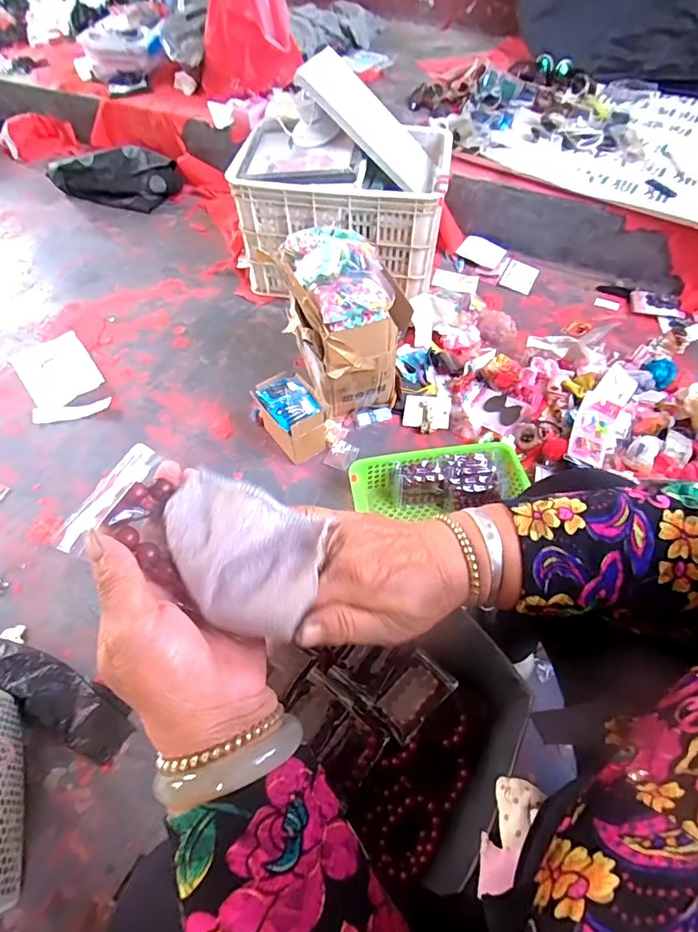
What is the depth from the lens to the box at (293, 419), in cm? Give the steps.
Edge pixels: (268, 378), (314, 457)
Physical size across the view ~ 19.0 cm
Size in pixels = sqrt((314 - 268)**2 + (457 - 378)**2) = 91 px
Focal length ~ 460 px
Distance from the camera = focal length * physical size / size in pixels = 460 * 19.0 / 91 = 96.0 cm
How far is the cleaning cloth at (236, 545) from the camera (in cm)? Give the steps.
Edge pixels: (163, 516), (320, 570)
Physical size across the view ~ 9.2 cm
Size in pixels = sqrt((320 - 163)**2 + (570 - 516)**2) = 166 px
Distance from the camera = focal length * physical size / size in pixels = 460 * 9.2 / 166 = 25.5 cm
